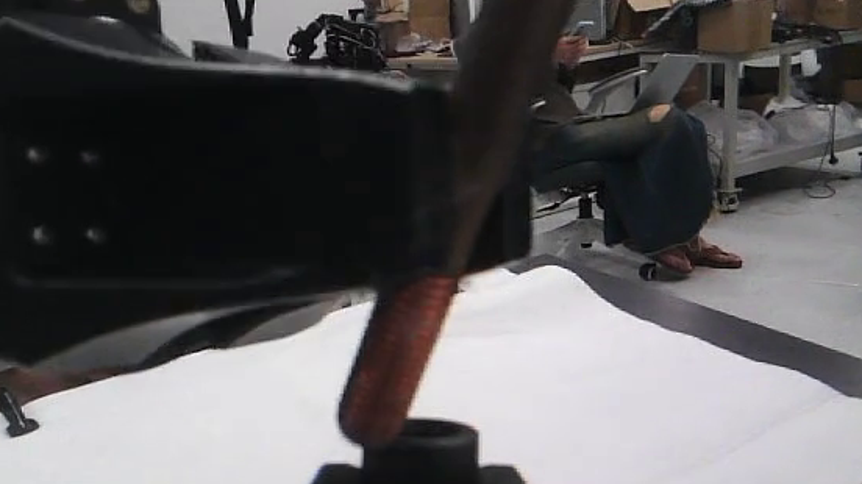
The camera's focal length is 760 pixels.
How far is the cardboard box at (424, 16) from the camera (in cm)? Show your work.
True size ≈ 25.0 cm
Endpoints: (409, 16), (448, 16)
Size in the image = 448 - 409 = 39 px
Distance = focal length * true size / size in the image = 760 * 25.0 / 39 = 487.2 cm
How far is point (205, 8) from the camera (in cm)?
368.1
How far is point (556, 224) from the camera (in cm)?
338.6
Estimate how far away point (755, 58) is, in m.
3.270
